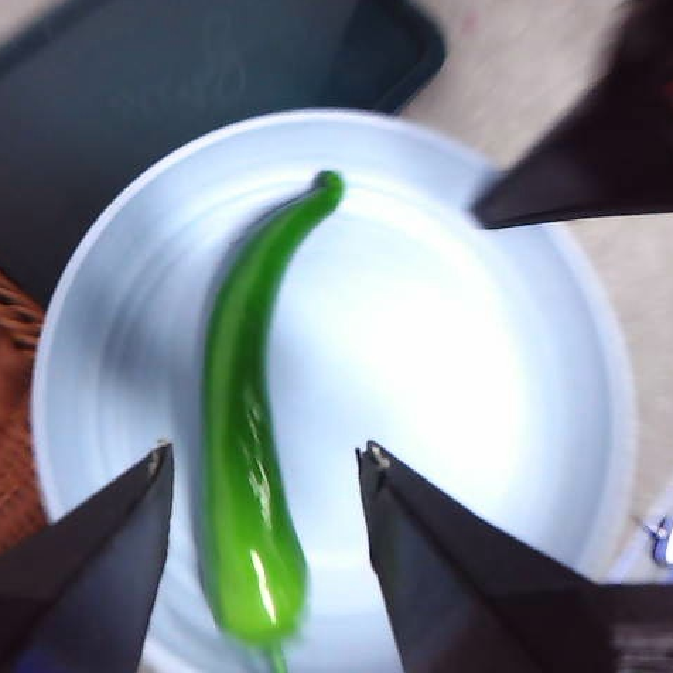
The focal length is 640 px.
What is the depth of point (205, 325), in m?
0.23
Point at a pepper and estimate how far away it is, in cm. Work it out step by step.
Position in the image: (252, 447)
Edge pixels: (239, 640), (279, 208)
Apparent size = √((279 − 239)² + (640 − 208)²) = 434 px
Actual size ≈ 14.5 cm
Depth = focal length × actual size / apparent size = 640 × 14.5 / 434 = 21.4 cm
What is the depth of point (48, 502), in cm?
18.1
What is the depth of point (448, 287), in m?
0.24
